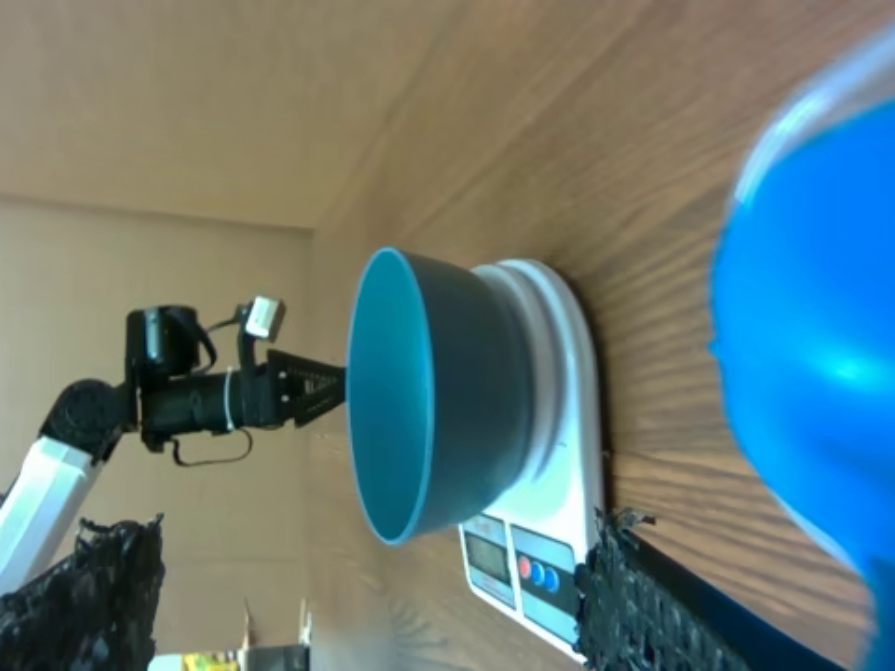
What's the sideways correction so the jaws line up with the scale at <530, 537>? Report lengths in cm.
8.2 centimeters right
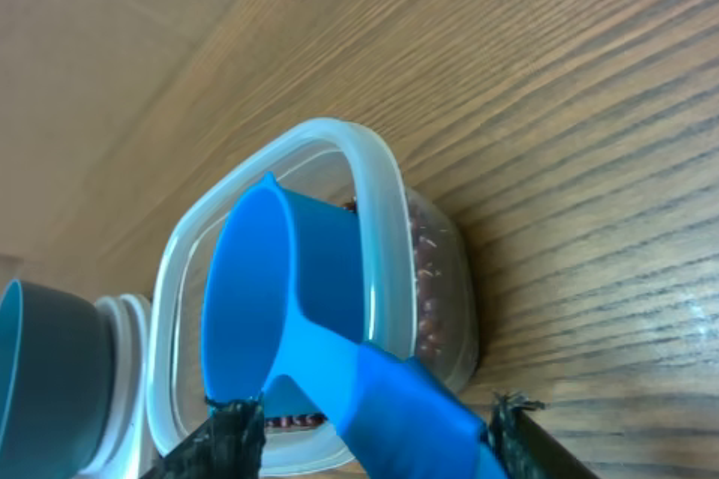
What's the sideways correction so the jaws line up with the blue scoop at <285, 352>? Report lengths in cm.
2.8 centimeters left
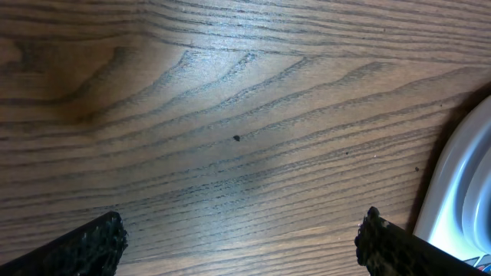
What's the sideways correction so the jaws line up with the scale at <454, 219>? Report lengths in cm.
16.5 centimeters right
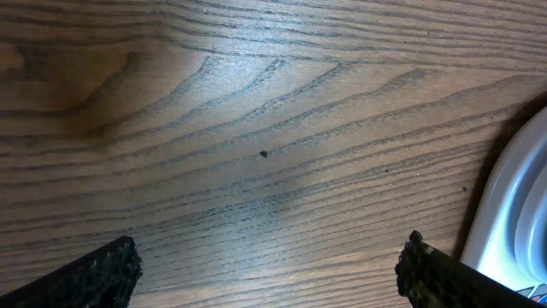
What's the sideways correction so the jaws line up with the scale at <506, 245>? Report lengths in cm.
16.9 centimeters right
